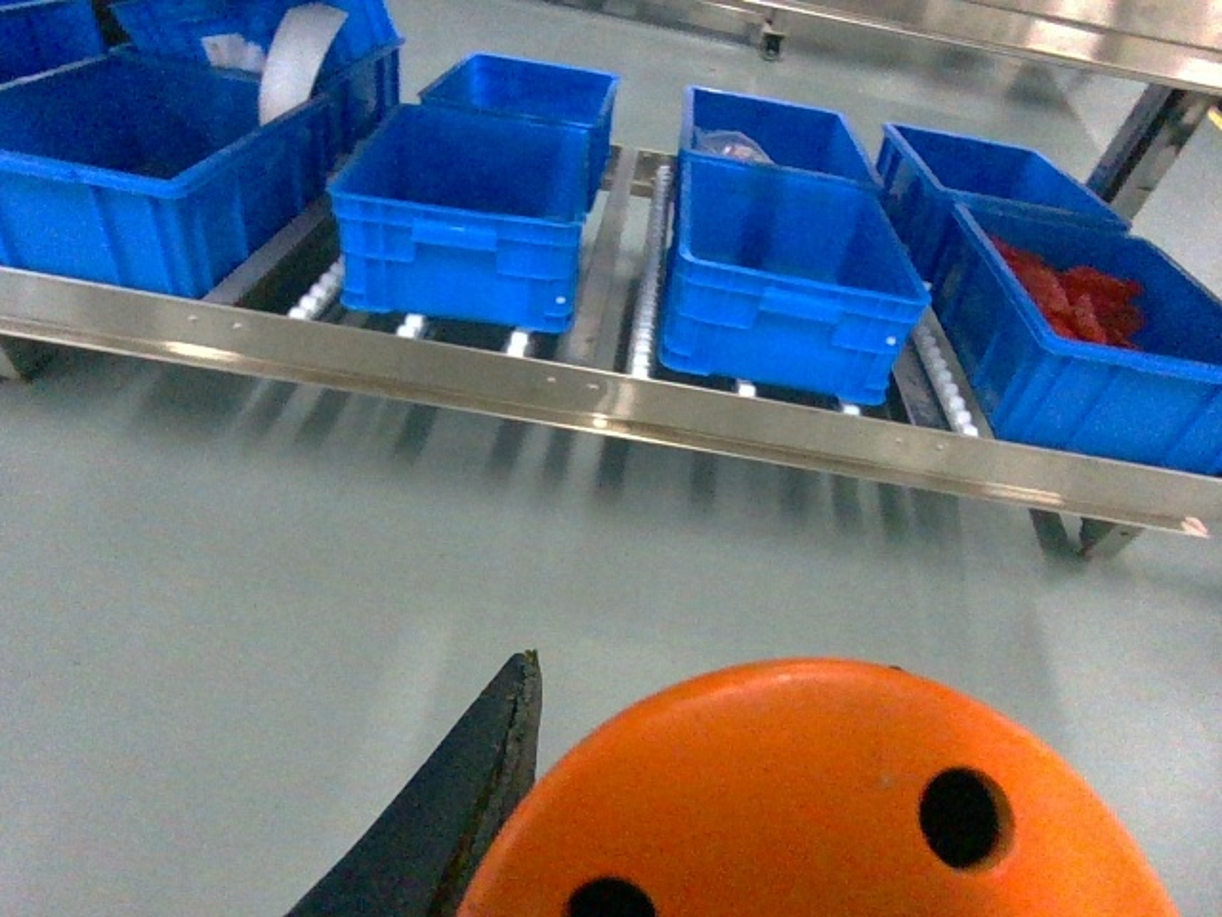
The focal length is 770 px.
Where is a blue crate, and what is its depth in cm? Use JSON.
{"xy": [795, 291], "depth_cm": 94.2}
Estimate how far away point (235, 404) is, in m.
1.341
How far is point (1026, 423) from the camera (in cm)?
103.6
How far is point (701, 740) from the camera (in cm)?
7.3
